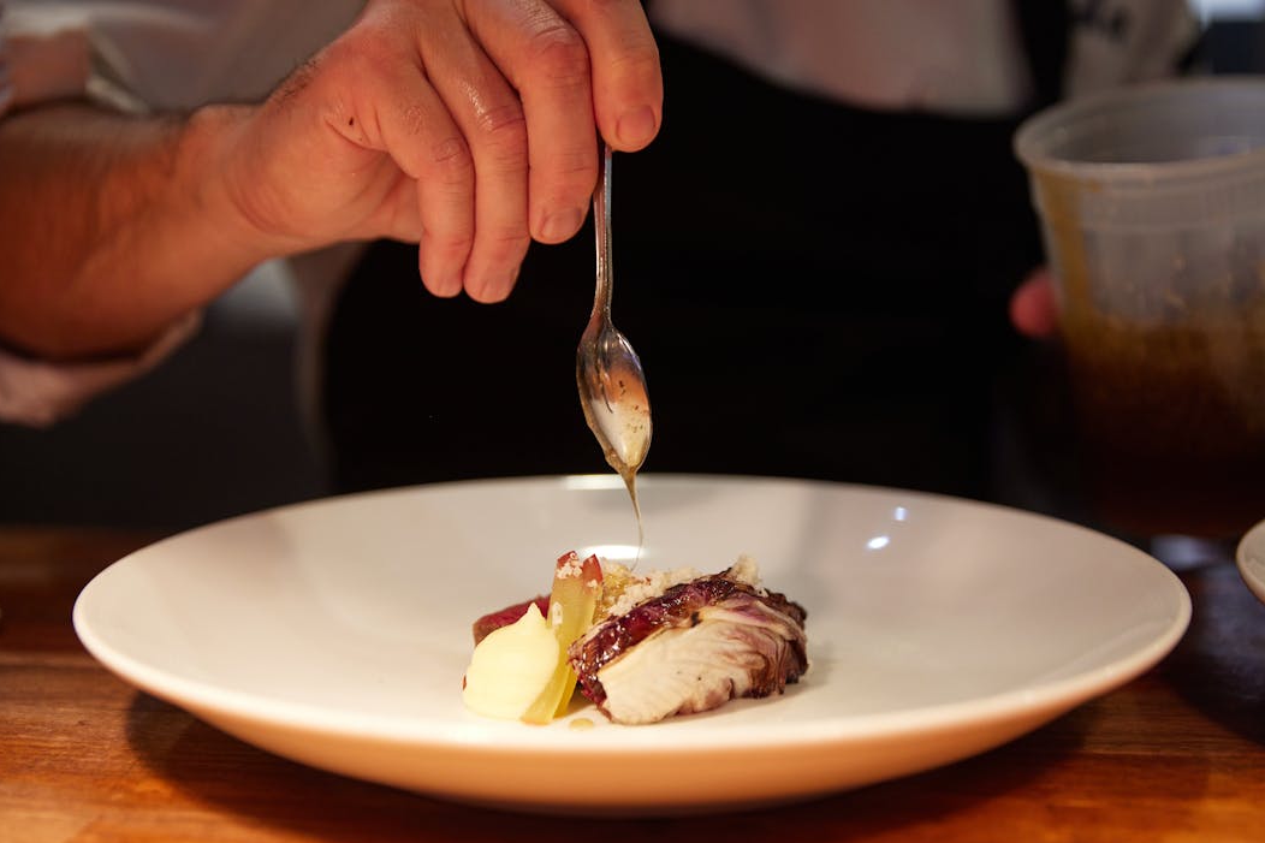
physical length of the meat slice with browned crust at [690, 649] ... 57 mm
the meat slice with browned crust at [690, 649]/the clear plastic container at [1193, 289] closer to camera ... the meat slice with browned crust
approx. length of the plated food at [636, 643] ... 83 mm
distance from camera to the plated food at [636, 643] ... 546 mm
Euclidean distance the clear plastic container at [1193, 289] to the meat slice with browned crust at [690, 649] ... 216 mm
